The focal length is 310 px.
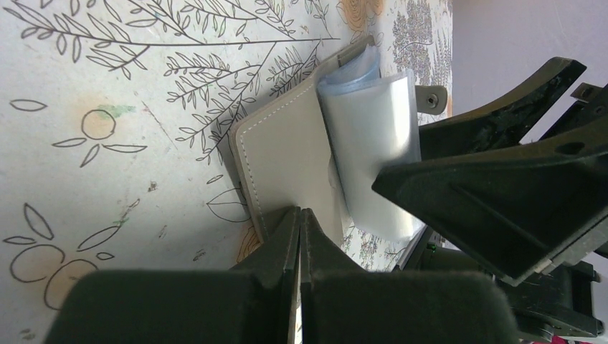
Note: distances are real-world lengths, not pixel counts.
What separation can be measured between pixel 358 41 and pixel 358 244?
0.471 ft

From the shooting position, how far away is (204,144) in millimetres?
110

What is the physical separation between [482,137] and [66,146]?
20.4 centimetres

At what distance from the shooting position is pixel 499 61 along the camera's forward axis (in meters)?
0.51

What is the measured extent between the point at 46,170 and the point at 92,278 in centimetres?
5.7

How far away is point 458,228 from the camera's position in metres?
0.15

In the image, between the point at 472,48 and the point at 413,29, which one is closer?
the point at 413,29

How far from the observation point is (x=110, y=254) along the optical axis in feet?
0.28

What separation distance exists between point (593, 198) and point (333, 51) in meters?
0.14

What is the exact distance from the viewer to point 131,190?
8.9 cm

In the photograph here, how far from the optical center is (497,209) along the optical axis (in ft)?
0.46

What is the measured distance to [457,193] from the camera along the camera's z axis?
14.4 cm

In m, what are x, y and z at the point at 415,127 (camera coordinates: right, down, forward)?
(0.056, -0.024, 0.156)

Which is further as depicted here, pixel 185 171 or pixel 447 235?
pixel 447 235

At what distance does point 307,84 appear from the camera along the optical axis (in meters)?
0.15

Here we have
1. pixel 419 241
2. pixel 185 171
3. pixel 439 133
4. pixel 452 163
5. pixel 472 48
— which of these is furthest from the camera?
pixel 472 48

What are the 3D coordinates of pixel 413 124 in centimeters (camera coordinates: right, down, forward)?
(5.4, -2.6, 15.5)
